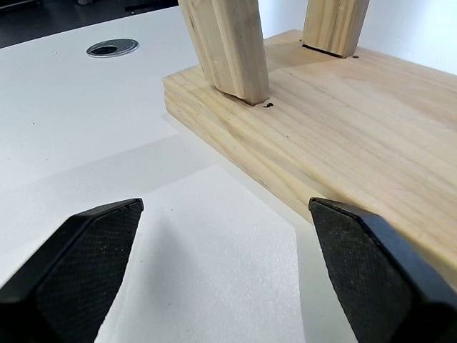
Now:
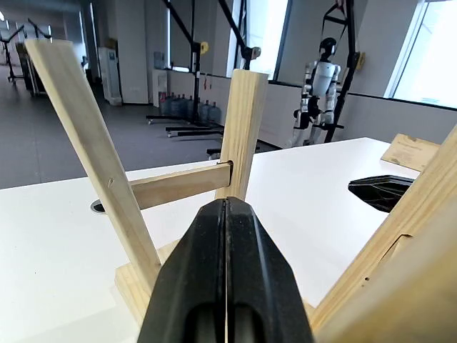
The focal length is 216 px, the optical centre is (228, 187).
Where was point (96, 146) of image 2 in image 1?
moved
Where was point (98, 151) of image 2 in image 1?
moved
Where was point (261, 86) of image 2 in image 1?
out of view
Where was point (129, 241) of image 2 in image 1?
moved
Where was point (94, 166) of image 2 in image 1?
moved
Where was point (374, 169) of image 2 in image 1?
out of view
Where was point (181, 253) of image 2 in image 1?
on the gripper
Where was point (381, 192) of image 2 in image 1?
out of view
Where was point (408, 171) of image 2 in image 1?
out of view
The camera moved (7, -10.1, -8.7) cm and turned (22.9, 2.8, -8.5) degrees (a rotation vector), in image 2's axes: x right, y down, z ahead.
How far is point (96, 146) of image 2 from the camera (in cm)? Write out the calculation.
Match in image 1: it moved, so can't triangulate
Depth by eye: about 10.9 cm
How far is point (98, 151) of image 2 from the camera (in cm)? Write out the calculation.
Match in image 1: it moved, so can't triangulate
Depth by eye: about 11.0 cm
